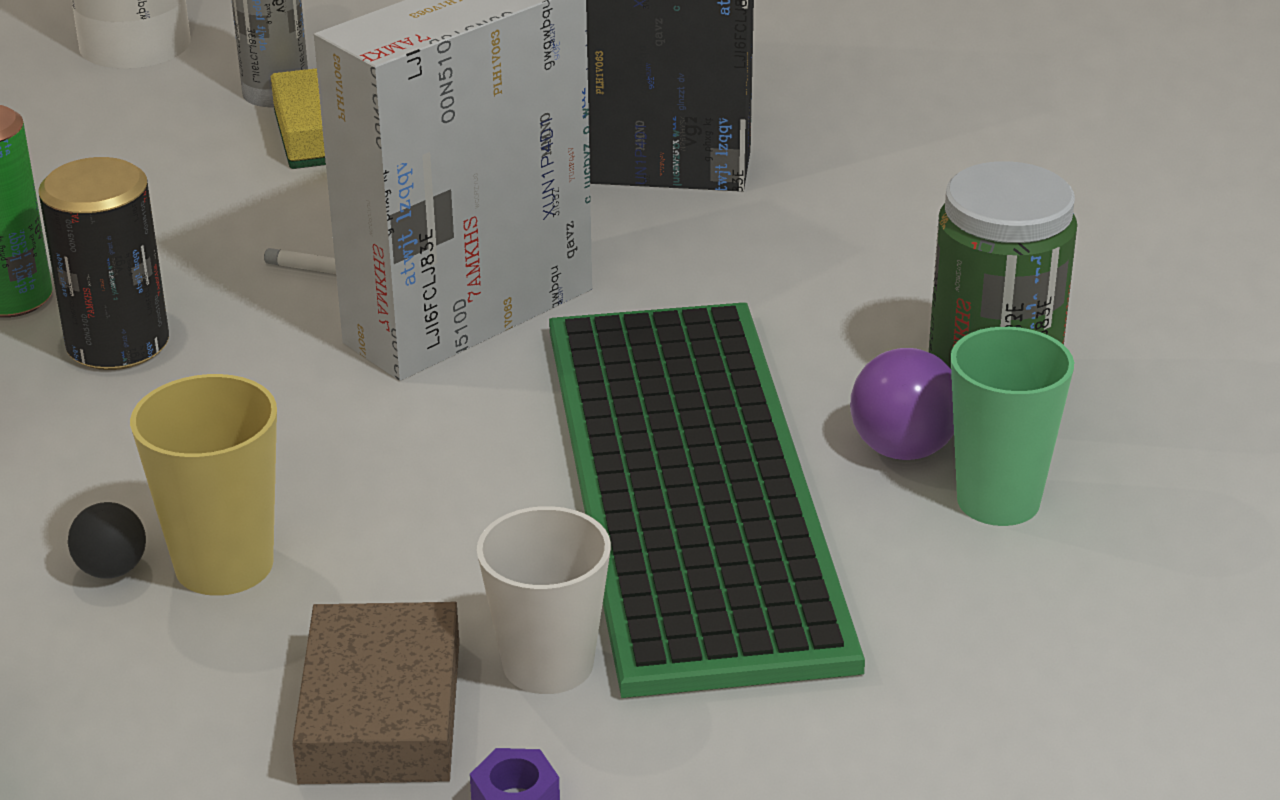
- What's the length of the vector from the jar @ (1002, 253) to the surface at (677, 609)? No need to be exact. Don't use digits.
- one foot
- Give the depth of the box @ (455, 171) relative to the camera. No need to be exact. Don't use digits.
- five feet
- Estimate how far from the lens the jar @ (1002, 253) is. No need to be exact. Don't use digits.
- four feet
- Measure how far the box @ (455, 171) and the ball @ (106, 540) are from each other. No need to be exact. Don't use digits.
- one foot
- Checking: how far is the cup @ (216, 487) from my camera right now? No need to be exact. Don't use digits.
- four feet
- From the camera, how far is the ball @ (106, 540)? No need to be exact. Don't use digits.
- four feet
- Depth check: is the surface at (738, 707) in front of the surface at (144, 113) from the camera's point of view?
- yes
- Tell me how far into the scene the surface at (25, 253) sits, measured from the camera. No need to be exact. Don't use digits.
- five feet
